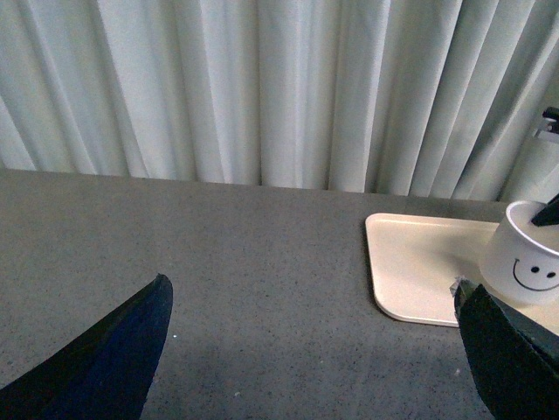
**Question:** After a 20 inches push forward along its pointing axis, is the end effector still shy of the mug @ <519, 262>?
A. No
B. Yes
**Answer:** A

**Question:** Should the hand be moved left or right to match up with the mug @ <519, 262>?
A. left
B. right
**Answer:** B

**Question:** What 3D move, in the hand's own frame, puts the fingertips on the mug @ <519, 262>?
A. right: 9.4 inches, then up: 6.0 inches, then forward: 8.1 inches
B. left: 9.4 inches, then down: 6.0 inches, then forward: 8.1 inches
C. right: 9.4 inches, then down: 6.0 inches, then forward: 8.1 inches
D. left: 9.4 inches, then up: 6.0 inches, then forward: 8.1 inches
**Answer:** C

